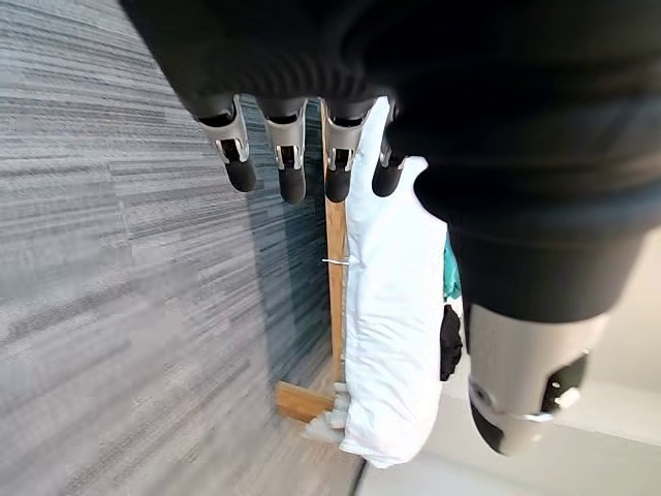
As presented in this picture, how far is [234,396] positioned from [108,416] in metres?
0.362

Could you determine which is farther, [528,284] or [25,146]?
[25,146]

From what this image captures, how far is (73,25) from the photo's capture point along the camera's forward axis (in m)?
0.494

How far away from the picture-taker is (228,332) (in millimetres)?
890

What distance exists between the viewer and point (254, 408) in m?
1.029

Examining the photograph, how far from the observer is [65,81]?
49.7 cm

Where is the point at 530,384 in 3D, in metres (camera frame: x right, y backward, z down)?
(0.048, -0.080, 0.029)

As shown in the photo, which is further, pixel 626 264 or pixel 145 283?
pixel 145 283

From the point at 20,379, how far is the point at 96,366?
0.111 metres

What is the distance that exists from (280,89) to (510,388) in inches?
3.63

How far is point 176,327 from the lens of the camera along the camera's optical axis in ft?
2.413

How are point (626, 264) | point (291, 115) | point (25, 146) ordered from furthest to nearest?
point (25, 146), point (291, 115), point (626, 264)

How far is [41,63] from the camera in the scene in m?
0.465

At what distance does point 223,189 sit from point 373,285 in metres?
0.451

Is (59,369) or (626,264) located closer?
(626,264)

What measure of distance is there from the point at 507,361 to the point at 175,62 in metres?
0.102

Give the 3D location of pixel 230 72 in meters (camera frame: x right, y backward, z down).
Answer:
(-0.023, -0.070, -0.042)

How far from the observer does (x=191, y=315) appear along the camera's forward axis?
770 mm

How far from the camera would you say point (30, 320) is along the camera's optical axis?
19.41 inches

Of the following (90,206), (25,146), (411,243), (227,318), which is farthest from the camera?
(227,318)

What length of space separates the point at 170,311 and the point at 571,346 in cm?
77.5

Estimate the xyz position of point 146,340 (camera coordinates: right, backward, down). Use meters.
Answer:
(-0.396, -0.671, 0.153)

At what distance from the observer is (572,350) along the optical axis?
2.85 inches
